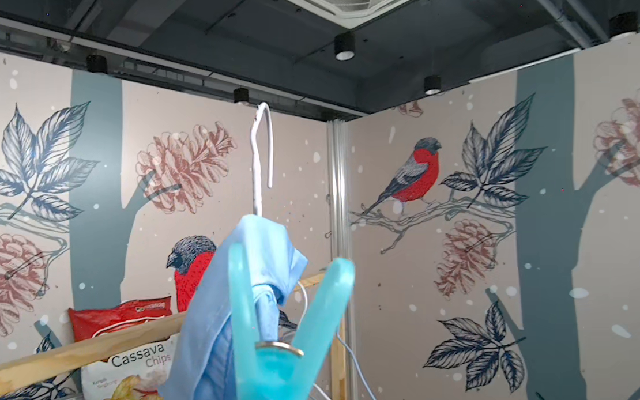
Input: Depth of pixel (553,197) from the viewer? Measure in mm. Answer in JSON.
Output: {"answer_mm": 786}
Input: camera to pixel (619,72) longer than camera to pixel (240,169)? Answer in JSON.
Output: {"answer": false}
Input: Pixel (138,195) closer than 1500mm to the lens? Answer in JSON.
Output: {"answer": true}
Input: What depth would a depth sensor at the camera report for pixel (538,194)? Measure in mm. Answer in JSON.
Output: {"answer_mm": 800}
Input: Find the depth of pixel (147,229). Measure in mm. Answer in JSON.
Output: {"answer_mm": 705}
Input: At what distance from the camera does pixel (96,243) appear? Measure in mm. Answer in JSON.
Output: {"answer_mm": 629}
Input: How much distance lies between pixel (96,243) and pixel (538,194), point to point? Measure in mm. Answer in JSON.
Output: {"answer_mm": 812}
